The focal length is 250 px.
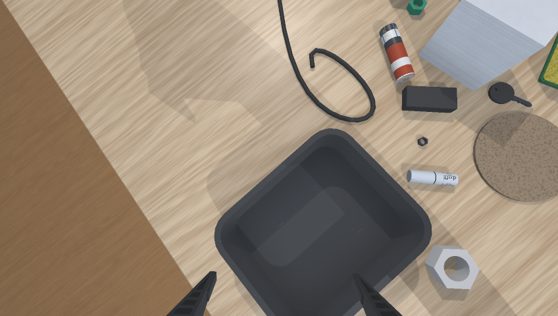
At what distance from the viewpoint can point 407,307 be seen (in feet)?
0.890

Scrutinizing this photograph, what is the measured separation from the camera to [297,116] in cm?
31.8

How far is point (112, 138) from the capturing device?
338 millimetres

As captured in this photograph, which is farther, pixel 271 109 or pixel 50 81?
pixel 50 81

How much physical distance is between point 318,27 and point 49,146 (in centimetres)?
156.9

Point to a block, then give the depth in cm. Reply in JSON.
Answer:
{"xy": [430, 99], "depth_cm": 29.0}

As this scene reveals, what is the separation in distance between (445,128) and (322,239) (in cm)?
19.9

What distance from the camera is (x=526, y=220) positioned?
0.274 metres

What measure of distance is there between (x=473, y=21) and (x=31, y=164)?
1801mm

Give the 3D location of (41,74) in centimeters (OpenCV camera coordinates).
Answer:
(-130.4, -45.7, 135.8)

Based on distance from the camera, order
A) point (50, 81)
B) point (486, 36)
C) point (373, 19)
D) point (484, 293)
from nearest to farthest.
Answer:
point (486, 36) → point (484, 293) → point (373, 19) → point (50, 81)

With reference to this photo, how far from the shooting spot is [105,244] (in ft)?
3.841

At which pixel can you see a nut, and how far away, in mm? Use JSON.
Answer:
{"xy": [462, 271], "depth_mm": 263}

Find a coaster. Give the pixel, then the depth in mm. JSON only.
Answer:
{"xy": [518, 157], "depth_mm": 281}

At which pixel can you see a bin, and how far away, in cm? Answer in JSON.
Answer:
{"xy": [322, 230], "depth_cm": 29.0}

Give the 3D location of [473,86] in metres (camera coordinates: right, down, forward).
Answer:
(0.233, -0.085, 0.296)

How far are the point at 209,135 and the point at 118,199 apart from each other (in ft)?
3.727

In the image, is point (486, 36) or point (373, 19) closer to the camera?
point (486, 36)

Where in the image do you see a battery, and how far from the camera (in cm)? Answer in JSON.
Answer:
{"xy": [432, 178], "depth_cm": 27.7}

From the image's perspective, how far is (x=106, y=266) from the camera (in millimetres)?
1153

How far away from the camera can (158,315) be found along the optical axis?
3.596 ft

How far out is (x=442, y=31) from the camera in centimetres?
26.6
